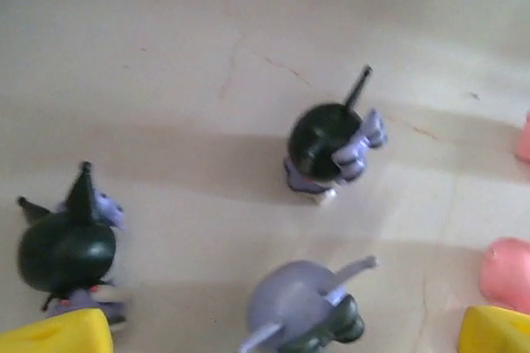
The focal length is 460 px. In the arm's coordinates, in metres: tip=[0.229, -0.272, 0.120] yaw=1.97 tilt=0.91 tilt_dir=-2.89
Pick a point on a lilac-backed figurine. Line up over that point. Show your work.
Lilac-backed figurine: pixel (300, 315)
Where the gripper would land: (255, 348)
Gap right in the image ~ 0.014 m
Gap up in the image ~ 0.010 m
Image right, in the arm's axes = (cos(yaw), sin(yaw)) = (cos(1.97), sin(1.97)) = (-0.389, 0.921)
Image up, in the arm's axes = (-sin(yaw), cos(yaw)) = (-0.921, -0.389)
Move = gap right * image right + gap up * image up = 0.014 * (-0.389, 0.921) + 0.010 * (-0.921, -0.389) = (-0.015, 0.009) m
Goal = tip + move = (0.229, -0.272) + (-0.015, 0.009) = (0.214, -0.263) m
Length of the move = sqrt((-0.015)**2 + 0.009**2) = 0.017 m
Lined up already (within 0.02 m)? 0.017 < 0.02, so yes
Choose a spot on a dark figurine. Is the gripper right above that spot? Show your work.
Dark figurine: pixel (70, 250)
Where the gripper would land: (255, 348)
Gap right in the image ~ -0.065 m
Gap up in the image ~ 0.033 m
Image right, in the arm's axes = (cos(yaw), sin(yaw)) = (cos(1.97), sin(1.97)) = (-0.389, 0.921)
Image up, in the arm's axes = (-sin(yaw), cos(yaw)) = (-0.921, -0.389)
Move = gap right * image right + gap up * image up = -0.065 * (-0.389, 0.921) + 0.033 * (-0.921, -0.389) = (-0.005, -0.073) m
Goal = tip + move = (0.229, -0.272) + (-0.005, -0.073) = (0.224, -0.345) m
Length of the move = sqrt((-0.005)**2 + (-0.073)**2) = 0.073 m
Lined up (within 0.02 m)? 0.073 >= 0.02, so no
